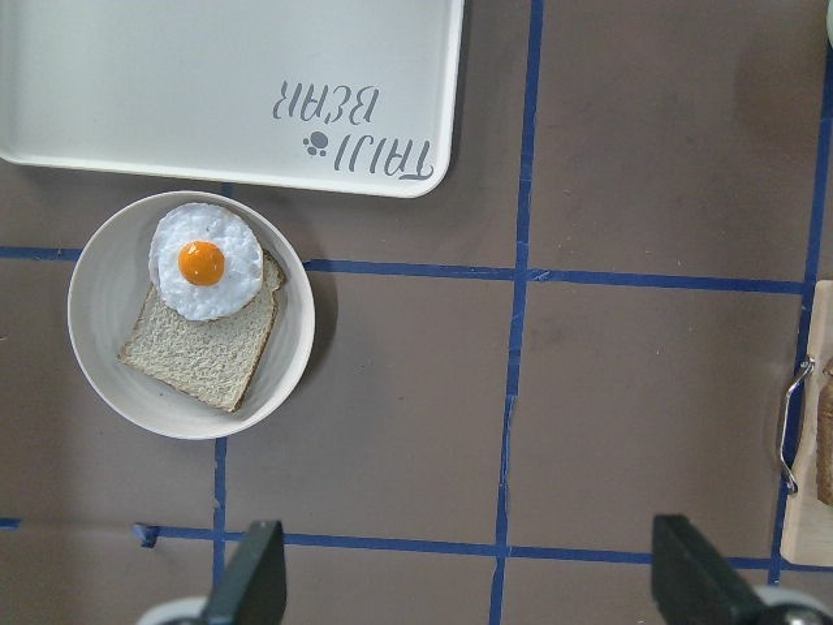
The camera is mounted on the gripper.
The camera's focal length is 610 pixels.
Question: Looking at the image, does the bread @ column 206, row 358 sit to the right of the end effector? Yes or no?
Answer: no

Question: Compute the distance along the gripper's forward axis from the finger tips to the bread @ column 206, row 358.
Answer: That'd be 13.0 inches.

